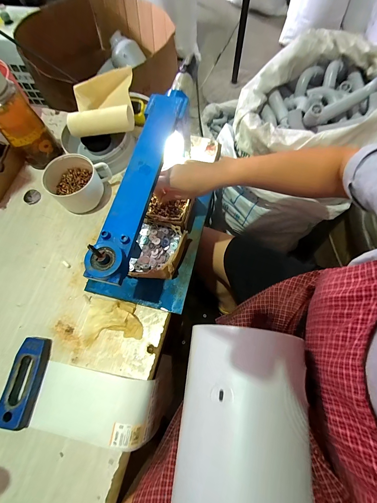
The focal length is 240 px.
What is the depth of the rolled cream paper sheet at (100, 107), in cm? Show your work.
Edges: (111, 70), (111, 134)
Real span ≈ 14.9 cm
Apparent span = 134 − 70 = 64 px
Distance from the camera = focal length × real span / apparent span = 240 × 14.9 / 64 = 55.9 cm
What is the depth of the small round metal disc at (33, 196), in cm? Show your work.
Edges: (23, 197), (41, 197)
Real span ≈ 4.3 cm
Apparent span = 41 − 23 = 18 px
Distance from the camera = focal length × real span / apparent span = 240 × 4.3 / 18 = 57.3 cm
